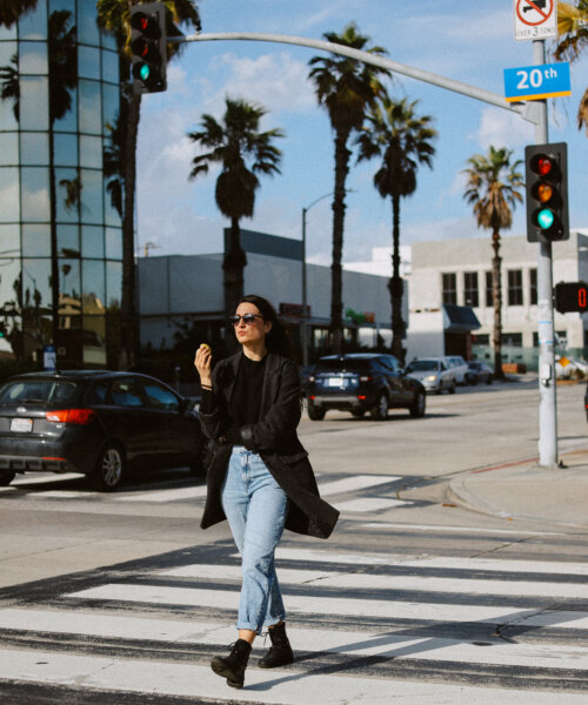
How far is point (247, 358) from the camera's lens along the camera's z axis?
5.49m

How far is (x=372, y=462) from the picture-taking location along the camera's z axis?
1762cm

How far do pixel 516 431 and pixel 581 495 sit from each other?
11577 millimetres

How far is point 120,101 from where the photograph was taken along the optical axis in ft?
150

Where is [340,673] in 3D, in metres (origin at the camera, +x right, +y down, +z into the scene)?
(0.23, 1.62, 5.39)

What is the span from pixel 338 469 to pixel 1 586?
9255mm

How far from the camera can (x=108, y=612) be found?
6879mm

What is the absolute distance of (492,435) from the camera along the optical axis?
23.0 metres

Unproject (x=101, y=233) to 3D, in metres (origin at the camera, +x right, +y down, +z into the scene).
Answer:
(-8.04, -4.99, 44.78)

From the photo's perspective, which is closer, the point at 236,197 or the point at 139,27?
the point at 139,27

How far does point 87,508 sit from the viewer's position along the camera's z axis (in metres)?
12.2

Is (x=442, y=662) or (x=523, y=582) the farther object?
(x=523, y=582)

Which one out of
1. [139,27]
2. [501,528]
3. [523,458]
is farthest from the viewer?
[523,458]

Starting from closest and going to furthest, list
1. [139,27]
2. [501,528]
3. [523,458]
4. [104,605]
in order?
[104,605]
[501,528]
[139,27]
[523,458]

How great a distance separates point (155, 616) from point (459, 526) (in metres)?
4.87

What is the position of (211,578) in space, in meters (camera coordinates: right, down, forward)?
(-0.62, 1.69, 8.02)

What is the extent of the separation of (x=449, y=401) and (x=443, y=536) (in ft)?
99.3

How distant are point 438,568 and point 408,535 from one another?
1829 mm

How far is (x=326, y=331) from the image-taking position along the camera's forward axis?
6109cm

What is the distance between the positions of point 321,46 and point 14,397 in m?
6.36

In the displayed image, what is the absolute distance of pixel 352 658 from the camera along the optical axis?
571 cm

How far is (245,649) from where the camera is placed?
201 inches

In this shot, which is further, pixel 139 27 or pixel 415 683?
pixel 139 27
